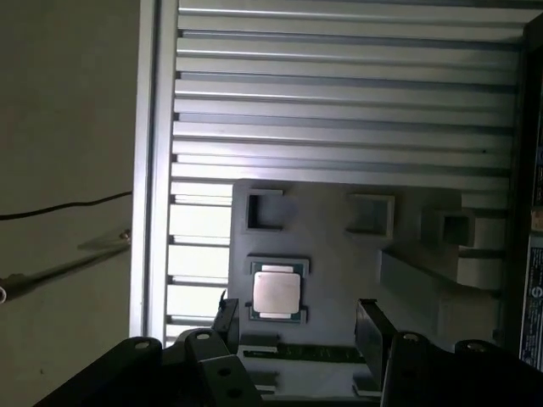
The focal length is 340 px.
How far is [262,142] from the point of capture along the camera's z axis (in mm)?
322

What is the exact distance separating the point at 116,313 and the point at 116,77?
83.2 centimetres

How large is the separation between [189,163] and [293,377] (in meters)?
0.231

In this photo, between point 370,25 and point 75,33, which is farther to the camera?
point 75,33

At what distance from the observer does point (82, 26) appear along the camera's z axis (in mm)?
1155

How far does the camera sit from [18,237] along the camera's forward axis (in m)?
1.188

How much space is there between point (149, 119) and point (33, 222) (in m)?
1.145

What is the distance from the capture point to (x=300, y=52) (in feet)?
1.046

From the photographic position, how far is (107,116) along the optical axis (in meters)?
1.169

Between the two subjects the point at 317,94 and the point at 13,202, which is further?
the point at 13,202

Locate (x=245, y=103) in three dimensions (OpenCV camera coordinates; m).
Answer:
(-0.026, -0.100, 0.321)

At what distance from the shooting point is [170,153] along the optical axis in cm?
32.3

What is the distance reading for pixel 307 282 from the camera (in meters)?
0.319

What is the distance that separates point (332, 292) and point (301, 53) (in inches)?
9.06

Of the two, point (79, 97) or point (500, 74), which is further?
point (79, 97)

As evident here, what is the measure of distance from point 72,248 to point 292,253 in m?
1.141

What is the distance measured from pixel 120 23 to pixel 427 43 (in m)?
1.178

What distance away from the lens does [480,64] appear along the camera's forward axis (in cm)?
31.5

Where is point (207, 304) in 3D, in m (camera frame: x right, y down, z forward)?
(-0.064, 0.096, 0.329)

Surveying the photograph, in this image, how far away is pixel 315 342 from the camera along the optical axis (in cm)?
32.1

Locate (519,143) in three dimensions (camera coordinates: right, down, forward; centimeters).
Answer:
(22.9, -5.9, 30.7)
